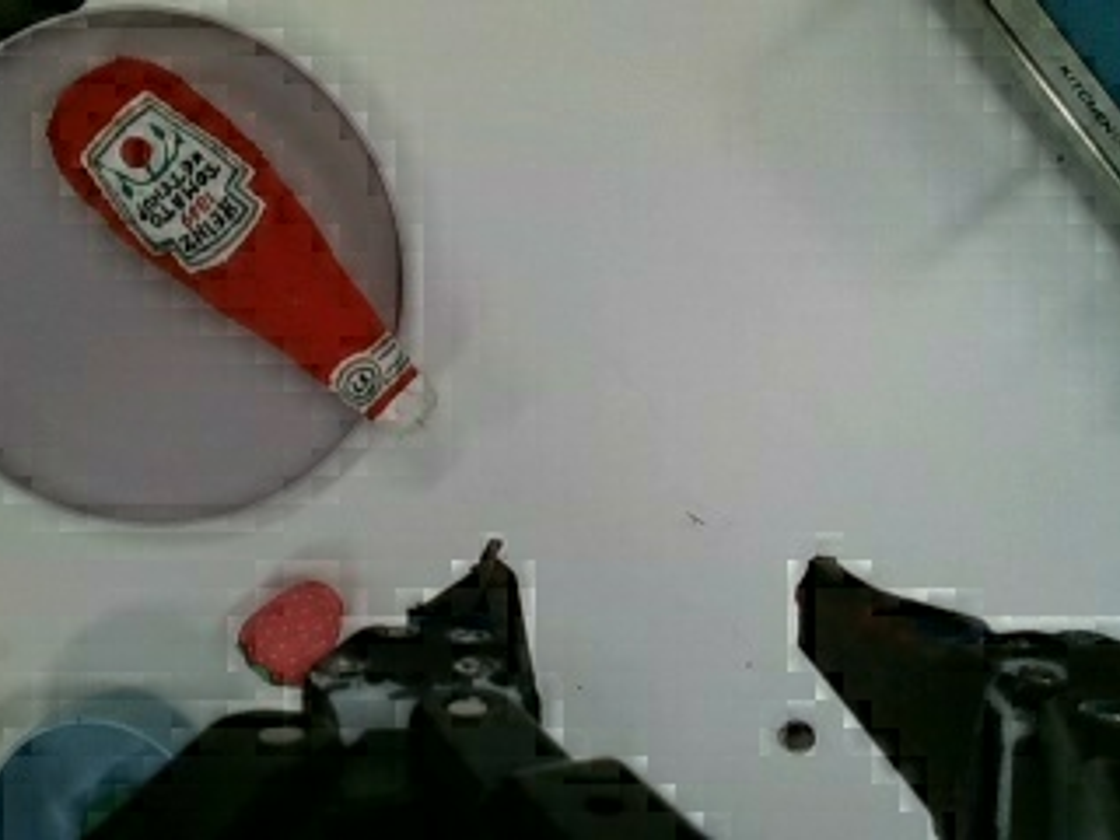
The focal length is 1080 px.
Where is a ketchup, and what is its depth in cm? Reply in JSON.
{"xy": [222, 239], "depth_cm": 49.0}
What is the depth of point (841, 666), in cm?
16.0
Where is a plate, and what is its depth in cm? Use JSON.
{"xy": [26, 383], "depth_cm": 52.5}
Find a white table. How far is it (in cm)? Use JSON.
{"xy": [747, 264], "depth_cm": 54.0}
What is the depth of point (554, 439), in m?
0.53
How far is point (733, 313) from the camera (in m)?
0.54
